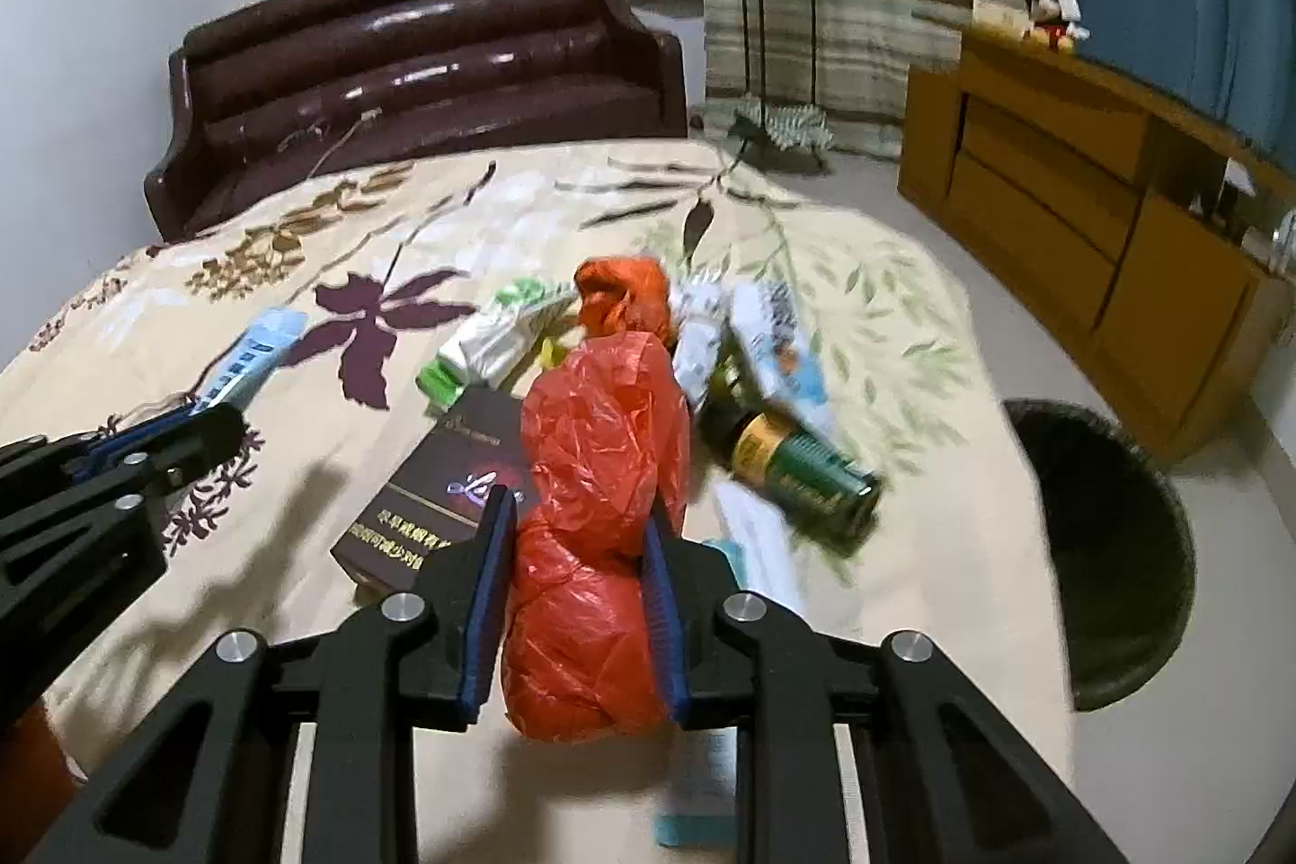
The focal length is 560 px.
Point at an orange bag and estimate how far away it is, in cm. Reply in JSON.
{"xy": [623, 295], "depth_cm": 23.5}
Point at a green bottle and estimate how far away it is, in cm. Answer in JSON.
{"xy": [803, 475], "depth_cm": 16.7}
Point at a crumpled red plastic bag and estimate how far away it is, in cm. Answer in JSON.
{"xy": [605, 434], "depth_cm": 12.0}
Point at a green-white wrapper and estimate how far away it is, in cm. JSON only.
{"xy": [488, 344], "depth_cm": 23.4}
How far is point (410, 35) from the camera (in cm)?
183.2
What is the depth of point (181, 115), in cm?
159.7
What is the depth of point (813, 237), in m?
0.319
